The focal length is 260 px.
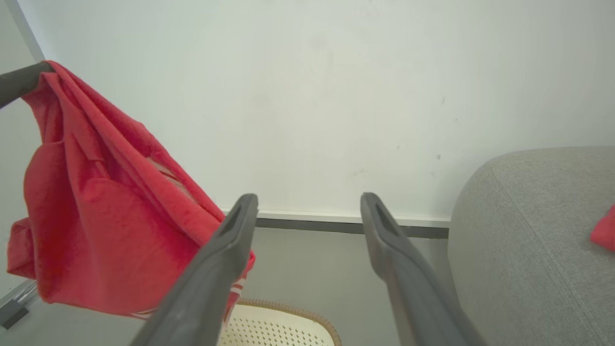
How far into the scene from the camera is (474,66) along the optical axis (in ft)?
1.626

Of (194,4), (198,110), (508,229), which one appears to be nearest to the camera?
(508,229)

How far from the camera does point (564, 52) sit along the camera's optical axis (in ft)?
1.443

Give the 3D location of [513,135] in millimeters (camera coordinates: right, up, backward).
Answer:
(439, 81, -525)

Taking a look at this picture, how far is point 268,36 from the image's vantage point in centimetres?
58.6

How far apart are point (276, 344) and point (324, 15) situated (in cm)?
66.3

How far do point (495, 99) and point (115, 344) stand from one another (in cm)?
100.9

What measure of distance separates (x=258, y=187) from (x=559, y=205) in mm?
674

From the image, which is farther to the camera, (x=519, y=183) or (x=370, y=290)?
(x=370, y=290)

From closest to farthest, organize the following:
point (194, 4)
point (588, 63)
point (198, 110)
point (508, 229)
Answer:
point (508, 229) → point (588, 63) → point (194, 4) → point (198, 110)

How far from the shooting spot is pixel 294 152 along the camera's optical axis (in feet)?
2.295

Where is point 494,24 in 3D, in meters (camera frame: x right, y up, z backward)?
(0.338, 0.269, -0.458)

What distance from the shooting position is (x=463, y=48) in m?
0.489

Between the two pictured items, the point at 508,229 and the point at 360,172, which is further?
the point at 360,172

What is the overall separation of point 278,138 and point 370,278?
0.434 metres

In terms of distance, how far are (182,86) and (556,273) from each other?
2.683 ft

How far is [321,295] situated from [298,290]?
2.41 inches

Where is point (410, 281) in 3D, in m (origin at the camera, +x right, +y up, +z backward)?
(0.028, -0.030, -0.067)

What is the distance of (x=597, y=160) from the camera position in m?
0.326

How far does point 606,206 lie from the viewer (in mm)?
253

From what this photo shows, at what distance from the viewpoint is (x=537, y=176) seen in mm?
337

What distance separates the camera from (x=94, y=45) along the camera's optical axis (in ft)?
2.362

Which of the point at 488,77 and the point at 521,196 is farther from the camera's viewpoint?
the point at 488,77
